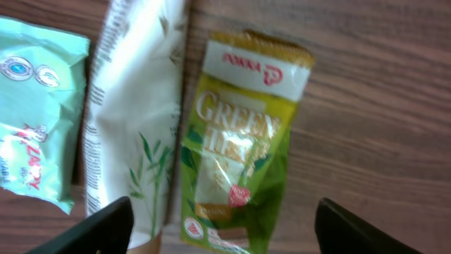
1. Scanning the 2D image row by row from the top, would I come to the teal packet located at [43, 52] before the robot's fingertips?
Yes.
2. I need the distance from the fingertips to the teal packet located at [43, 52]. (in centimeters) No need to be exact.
14 cm.
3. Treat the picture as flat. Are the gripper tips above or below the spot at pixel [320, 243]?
Above.
